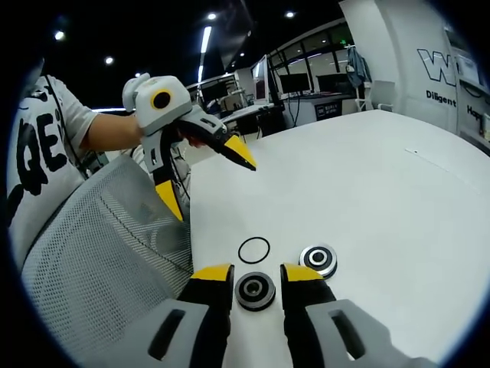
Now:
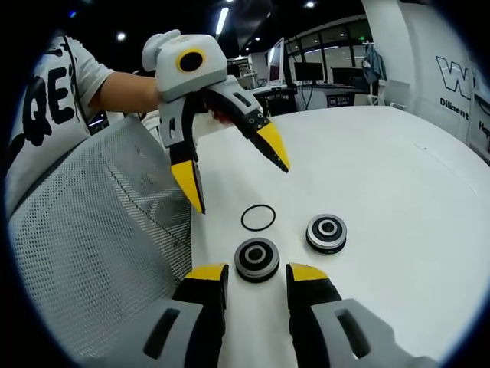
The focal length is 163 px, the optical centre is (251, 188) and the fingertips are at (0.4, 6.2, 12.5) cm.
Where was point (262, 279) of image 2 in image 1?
[261, 308]
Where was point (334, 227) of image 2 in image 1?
[324, 256]
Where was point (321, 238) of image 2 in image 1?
[313, 267]
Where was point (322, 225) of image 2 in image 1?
[313, 256]
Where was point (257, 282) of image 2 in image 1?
[257, 311]
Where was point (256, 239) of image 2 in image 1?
[252, 273]
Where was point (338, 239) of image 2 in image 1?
[329, 266]
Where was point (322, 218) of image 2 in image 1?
[313, 249]
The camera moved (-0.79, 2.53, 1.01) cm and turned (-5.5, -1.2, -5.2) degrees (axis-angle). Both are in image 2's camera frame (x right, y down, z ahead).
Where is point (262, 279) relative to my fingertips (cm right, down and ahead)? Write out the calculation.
Same point in image 1: (261, 308)
Lens distortion: too large to triangulate
Estimated depth ≈ 13.1 cm
Right of the camera ≈ 1.0 cm
Down from the camera ≈ 8.3 cm
Offset = (right, down, depth) − fingertips = (1.0, 8.3, 13.1) − (0.4, 6.2, 12.5) = (0.6, 2.1, 0.6) cm
Would closing now pinch that exact spot? no
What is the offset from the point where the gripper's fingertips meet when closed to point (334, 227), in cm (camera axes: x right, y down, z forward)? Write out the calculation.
Same point in image 1: (324, 256)
Lens distortion: too large to triangulate
Estimated depth ≈ 14.2 cm
Right of the camera ≈ 8.2 cm
Down from the camera ≈ 3.8 cm
Offset = (right, down, depth) − fingertips = (8.2, 3.8, 14.2) − (0.4, 6.2, 12.5) = (7.8, -2.4, 1.7) cm
Would closing now pinch that exact spot? no
